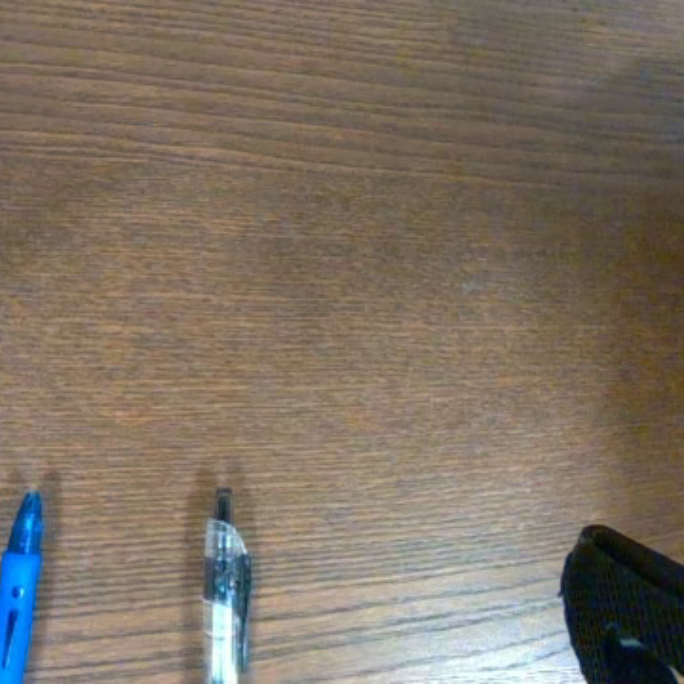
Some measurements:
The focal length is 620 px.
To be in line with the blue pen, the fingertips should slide 75 millimeters to the left.
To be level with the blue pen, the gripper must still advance 46 millimeters.
